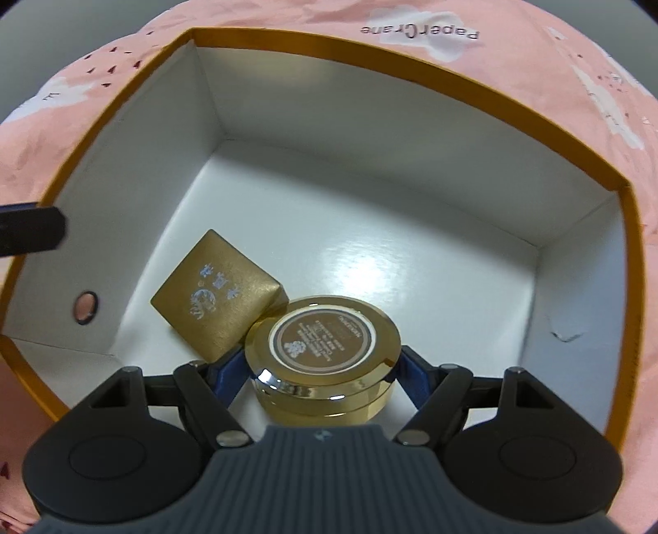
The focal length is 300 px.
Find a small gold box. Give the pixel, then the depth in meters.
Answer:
(214, 299), 0.137 meters

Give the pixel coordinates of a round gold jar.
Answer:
(324, 353)

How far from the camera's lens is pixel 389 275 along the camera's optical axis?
208 mm

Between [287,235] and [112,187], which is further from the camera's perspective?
[287,235]

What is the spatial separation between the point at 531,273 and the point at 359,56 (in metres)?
0.199

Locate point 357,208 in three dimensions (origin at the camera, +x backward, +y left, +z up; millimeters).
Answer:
(-220, -25, 49)

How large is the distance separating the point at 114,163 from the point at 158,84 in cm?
5.7

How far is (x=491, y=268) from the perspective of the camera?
0.208 meters

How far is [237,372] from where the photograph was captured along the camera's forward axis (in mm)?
116

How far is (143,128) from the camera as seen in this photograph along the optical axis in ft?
0.496

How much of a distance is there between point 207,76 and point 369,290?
0.618ft

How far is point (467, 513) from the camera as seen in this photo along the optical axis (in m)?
0.033

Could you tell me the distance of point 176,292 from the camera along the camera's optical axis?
14.2 cm

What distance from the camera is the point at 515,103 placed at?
11.4 cm

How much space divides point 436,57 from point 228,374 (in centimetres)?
41.9

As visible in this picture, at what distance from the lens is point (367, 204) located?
0.221 m

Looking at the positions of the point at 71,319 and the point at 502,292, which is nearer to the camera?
the point at 71,319

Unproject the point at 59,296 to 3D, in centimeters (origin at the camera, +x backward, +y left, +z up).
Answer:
(-12.8, 15.2, -1.1)

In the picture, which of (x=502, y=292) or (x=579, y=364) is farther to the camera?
(x=502, y=292)
